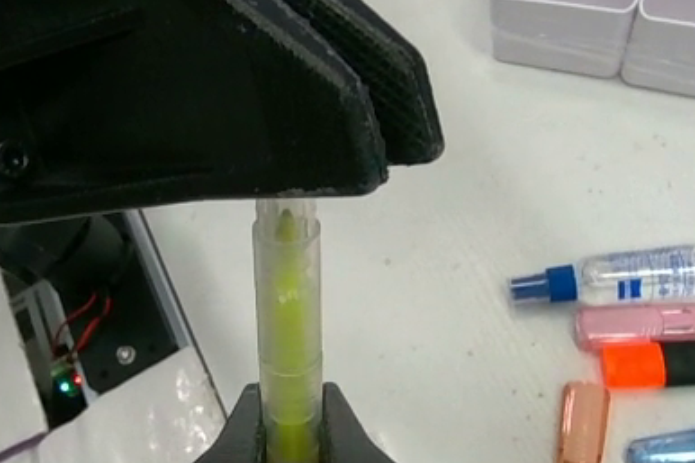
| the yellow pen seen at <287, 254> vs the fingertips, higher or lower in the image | Higher. |
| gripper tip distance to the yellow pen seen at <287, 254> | 56 mm. |
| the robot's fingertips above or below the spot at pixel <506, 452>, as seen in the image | Above. |
